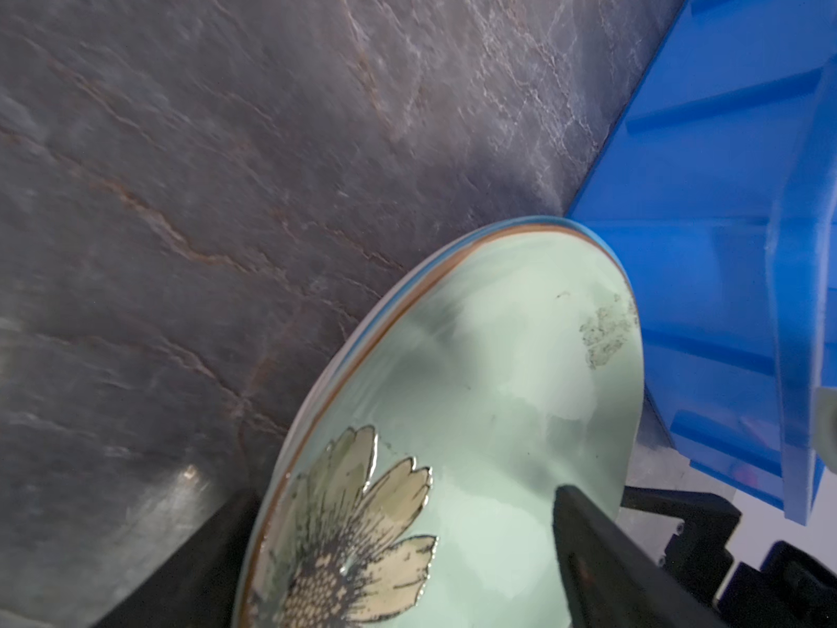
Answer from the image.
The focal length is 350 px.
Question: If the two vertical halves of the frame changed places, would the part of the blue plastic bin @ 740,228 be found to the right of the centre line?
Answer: no

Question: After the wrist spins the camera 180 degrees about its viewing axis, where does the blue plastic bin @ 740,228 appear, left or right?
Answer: left

